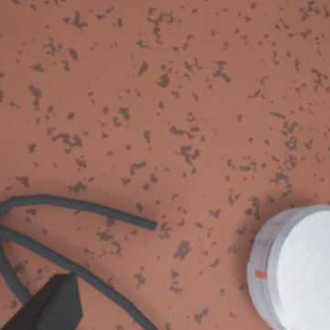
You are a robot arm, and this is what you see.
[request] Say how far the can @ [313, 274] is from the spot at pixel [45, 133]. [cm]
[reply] It comes to 17.2 centimetres.
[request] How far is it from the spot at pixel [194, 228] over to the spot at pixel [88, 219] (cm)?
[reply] They're about 6.2 centimetres apart.
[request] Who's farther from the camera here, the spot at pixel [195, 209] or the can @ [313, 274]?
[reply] The spot at pixel [195, 209] is further away.
